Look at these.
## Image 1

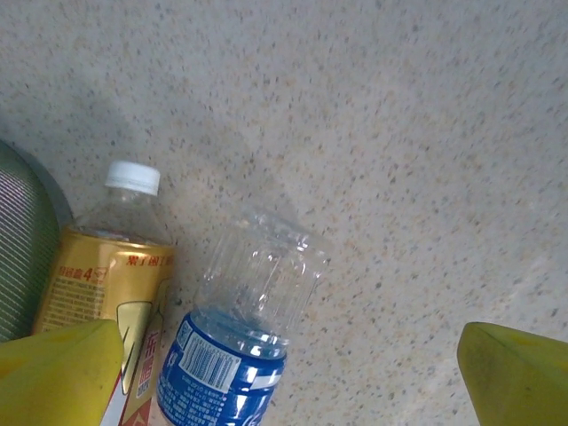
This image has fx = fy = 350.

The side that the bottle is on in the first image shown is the left.
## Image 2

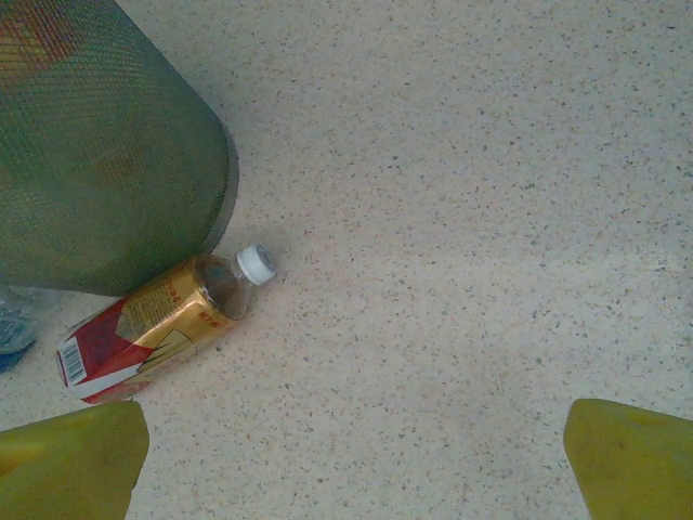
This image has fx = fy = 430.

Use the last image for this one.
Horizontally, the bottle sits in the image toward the left.
